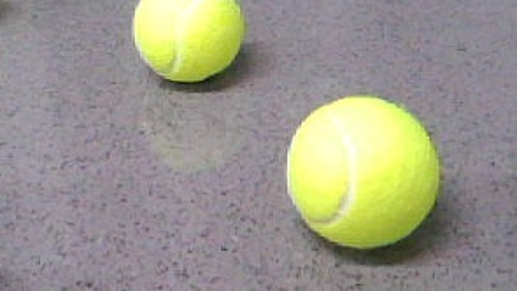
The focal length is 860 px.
- Out of the tennis ball at (188,23) and the yellow ball at (363,163), which is closer in?
- the yellow ball
- Width across the yellow ball at (363,163), please. A rough figure will do.
- 66 millimetres
